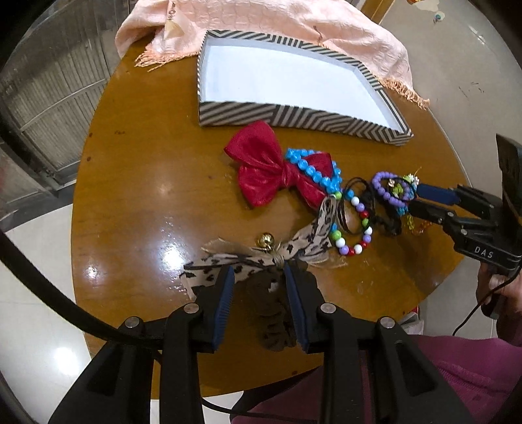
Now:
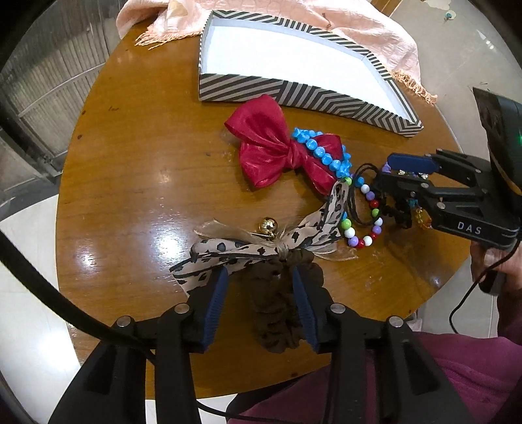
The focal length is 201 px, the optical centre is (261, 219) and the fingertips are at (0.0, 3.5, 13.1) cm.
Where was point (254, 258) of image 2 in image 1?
[255, 268]
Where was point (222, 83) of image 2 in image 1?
[220, 110]
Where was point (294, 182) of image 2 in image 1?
[288, 198]
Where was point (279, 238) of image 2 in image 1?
[275, 250]
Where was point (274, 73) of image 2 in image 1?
[267, 94]
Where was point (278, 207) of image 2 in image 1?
[274, 222]
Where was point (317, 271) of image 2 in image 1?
[310, 278]
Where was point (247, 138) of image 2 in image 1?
[244, 162]
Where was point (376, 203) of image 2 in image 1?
[366, 213]
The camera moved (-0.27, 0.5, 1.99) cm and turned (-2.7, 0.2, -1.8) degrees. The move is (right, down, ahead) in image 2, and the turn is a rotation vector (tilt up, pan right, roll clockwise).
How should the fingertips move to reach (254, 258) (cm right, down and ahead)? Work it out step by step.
In image 1: (255, 268)
Lens distortion: small
Without the rotation = (255, 268) rotated by (2.7, -0.2, 1.8) degrees = (253, 258)
Shift in x = 253 - 254 = -1 px, too small to triangulate
Depth by eye ≈ 12.5 cm
Right of the camera = (x - centre x) × depth / focal length = (254 - 261) × 12.5 / 201 = -0.4 cm
Down from the camera = (y - centre y) × depth / focal length = (258 - 219) × 12.5 / 201 = 2.4 cm
From the fingertips = (right, down, depth) - fingertips = (-0.4, 2.4, 12.5) - (0.0, 3.5, 13.1) = (-0.4, -1.1, -0.6) cm
Would closing now pinch that exact spot? maybe
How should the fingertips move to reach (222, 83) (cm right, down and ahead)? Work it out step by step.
In image 1: (220, 110)
Lens distortion: too large to triangulate
Depth by eye ≈ 14.8 cm
Right of the camera ≈ -3.5 cm
Down from the camera ≈ -12.2 cm
From the fingertips = (right, down, depth) - fingertips = (-3.5, -12.2, 14.8) - (0.0, 3.5, 13.1) = (-3.5, -15.7, 1.7) cm
Would closing now pinch that exact spot? no
